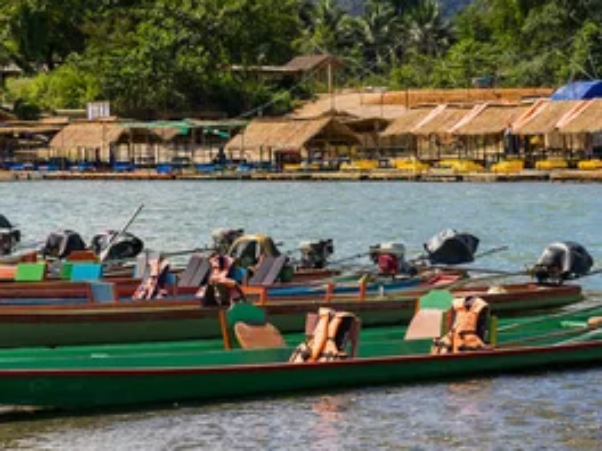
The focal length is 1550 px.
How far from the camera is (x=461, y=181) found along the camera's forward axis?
62.9m

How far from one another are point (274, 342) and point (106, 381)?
2693 mm

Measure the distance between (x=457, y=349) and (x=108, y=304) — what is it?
4341 mm

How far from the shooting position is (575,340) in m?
16.3

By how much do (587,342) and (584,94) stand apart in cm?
4953

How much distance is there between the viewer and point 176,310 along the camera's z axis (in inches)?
683

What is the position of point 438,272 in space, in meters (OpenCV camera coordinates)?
(1.97, 0.67, 22.38)

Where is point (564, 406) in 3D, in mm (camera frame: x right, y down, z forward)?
(2386, 1644, 14242)

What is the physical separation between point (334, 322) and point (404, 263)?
25.1 ft

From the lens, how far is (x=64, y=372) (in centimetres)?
1312

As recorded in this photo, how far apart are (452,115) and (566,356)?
5198cm

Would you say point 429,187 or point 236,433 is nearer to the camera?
point 236,433

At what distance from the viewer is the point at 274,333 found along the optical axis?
15.7m

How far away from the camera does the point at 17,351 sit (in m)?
14.3

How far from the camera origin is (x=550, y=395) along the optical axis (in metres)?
14.8

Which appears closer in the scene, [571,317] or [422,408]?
[422,408]

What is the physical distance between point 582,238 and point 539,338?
766 inches

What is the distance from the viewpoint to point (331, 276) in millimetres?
22028

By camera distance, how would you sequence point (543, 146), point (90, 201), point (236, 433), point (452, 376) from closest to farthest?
point (236, 433) < point (452, 376) < point (90, 201) < point (543, 146)

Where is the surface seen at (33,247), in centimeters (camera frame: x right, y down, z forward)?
(-492, 40, 2834)

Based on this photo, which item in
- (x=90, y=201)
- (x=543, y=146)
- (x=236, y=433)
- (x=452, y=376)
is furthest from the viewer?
(x=543, y=146)

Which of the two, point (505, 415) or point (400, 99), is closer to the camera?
point (505, 415)

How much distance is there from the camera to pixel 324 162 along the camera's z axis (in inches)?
2782
